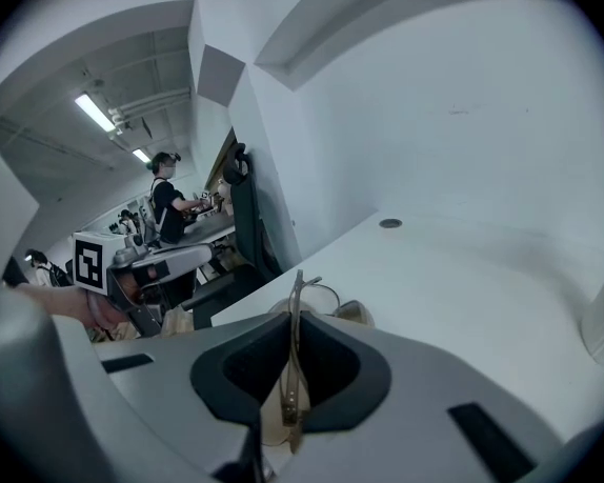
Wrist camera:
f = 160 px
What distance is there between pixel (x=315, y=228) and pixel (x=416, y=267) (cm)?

Roughly 55.7 centimeters in a straight line.

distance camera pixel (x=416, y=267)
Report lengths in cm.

Roughly 26.9 centimeters.

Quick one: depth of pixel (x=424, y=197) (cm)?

I'd estimate 40.5 centimeters.

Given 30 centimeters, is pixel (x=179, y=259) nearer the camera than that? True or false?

True

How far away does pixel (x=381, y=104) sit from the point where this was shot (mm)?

About 355 millimeters from the camera.

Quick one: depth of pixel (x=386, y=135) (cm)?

Maybe 39.9 centimeters.

